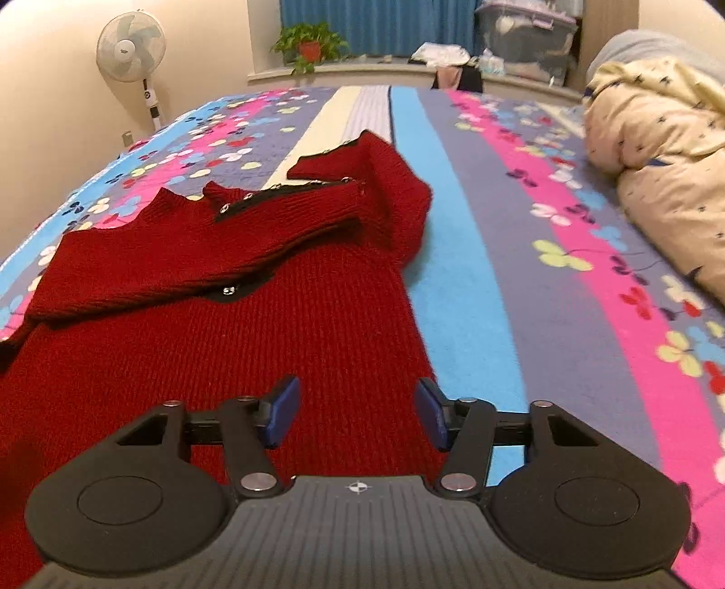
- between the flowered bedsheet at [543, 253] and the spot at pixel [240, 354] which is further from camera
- the flowered bedsheet at [543, 253]
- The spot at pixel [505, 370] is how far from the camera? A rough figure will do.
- approx. 24 centimeters
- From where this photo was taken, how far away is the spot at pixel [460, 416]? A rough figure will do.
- approx. 9 centimeters
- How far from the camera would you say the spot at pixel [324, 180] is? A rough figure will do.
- approx. 48 centimeters
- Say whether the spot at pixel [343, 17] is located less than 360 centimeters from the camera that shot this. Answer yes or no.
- yes
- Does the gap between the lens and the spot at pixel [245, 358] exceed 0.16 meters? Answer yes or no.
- yes
